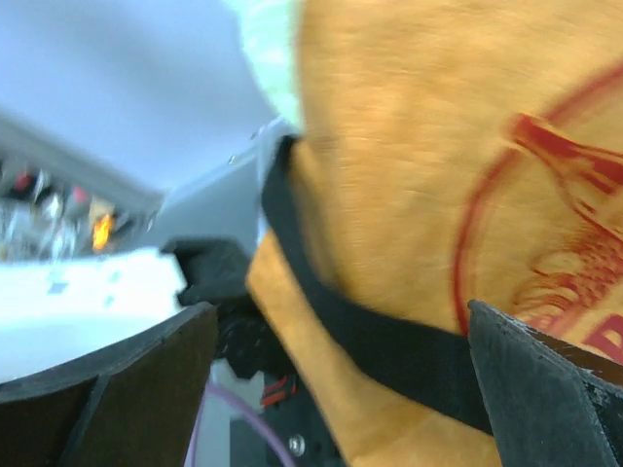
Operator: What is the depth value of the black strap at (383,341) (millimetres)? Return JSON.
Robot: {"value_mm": 164}
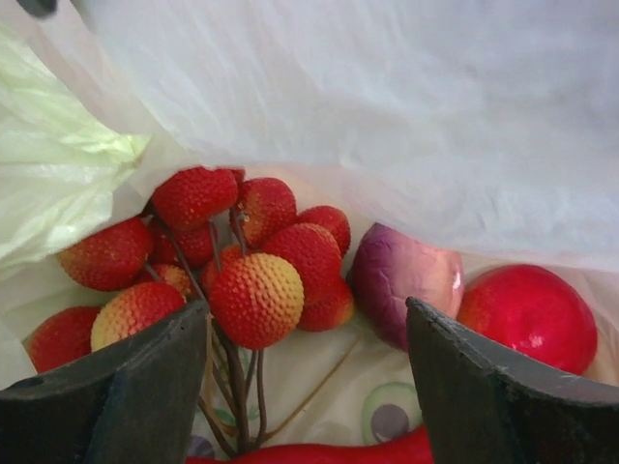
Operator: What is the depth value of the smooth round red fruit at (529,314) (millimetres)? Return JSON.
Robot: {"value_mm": 212}
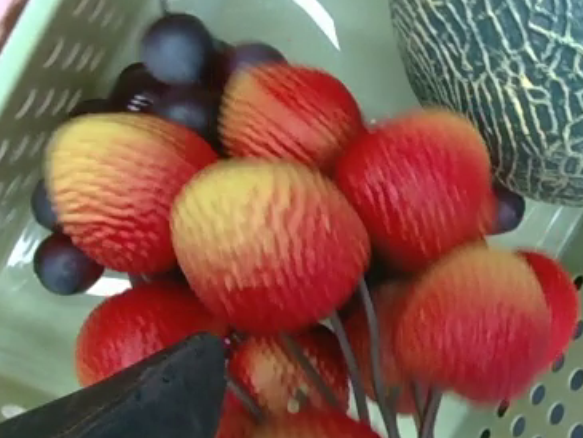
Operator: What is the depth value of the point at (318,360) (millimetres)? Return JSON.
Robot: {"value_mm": 171}
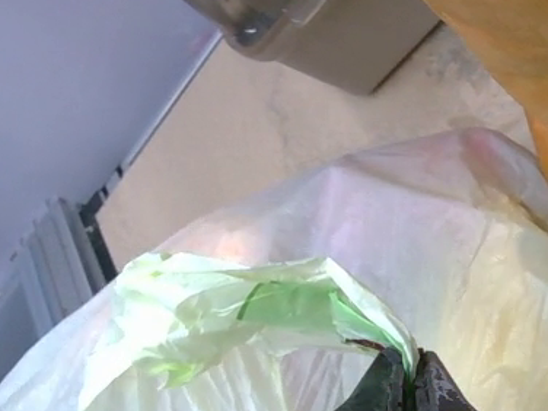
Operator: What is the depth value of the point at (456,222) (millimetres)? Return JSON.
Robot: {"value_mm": 260}
